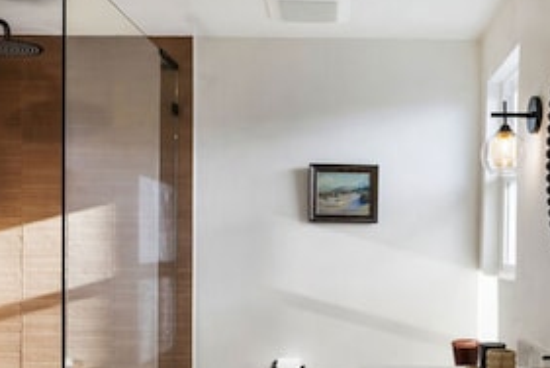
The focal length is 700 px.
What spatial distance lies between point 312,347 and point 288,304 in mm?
250

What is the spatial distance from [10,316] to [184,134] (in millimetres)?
1260

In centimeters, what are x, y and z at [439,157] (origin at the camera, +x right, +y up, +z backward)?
(84, 13, -351)

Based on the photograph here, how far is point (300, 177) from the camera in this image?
358 centimetres

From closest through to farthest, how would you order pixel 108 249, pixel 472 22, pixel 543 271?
pixel 543 271, pixel 108 249, pixel 472 22

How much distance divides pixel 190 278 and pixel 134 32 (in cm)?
124

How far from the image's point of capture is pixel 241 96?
144 inches

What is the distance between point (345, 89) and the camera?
3601mm

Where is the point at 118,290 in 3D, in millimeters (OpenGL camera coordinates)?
(-598, -421, -2785)

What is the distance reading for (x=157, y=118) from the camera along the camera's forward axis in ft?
10.8

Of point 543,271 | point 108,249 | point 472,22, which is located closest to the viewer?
point 543,271

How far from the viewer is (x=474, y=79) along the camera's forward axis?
3.52m

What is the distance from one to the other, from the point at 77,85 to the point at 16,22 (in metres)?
1.40

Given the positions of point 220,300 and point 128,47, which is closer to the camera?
point 128,47

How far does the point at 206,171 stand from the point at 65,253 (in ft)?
4.44

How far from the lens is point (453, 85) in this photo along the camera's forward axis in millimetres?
3538

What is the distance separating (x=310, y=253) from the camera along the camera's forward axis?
355cm

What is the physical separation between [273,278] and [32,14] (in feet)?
5.51

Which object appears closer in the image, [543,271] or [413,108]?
[543,271]

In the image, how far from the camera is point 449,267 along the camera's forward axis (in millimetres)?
3461

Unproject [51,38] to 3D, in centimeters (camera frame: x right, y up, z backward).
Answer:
(-111, 73, -381)

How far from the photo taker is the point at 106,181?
8.88 ft
